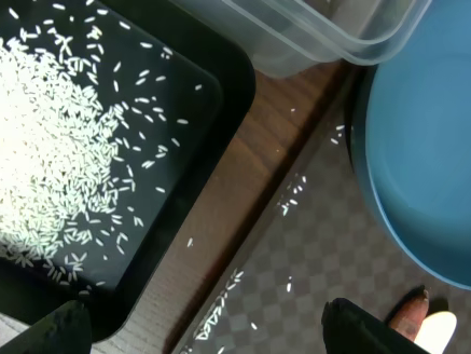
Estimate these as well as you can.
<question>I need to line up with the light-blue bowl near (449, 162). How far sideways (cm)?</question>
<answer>18.3 centimeters to the right</answer>
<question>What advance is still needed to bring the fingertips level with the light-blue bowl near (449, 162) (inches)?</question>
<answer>6.8 inches</answer>
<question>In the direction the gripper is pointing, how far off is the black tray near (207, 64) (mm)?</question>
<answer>161 millimeters</answer>
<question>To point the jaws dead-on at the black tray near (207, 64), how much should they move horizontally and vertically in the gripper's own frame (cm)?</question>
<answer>0.2 centimeters to the right / 4.9 centimeters up</answer>
